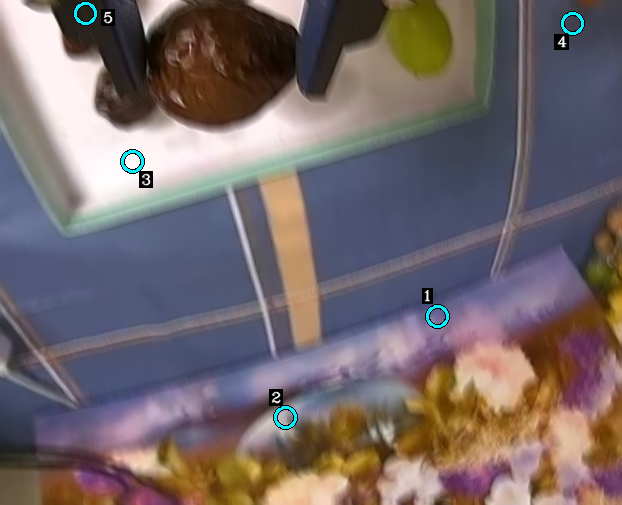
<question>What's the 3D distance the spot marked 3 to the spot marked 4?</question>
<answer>about 351 mm</answer>
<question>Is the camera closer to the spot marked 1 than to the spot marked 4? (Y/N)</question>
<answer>N</answer>
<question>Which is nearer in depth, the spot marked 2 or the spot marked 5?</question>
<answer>the spot marked 5</answer>
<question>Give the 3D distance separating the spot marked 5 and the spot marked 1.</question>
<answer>about 437 mm</answer>
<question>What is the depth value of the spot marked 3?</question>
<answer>about 280 mm</answer>
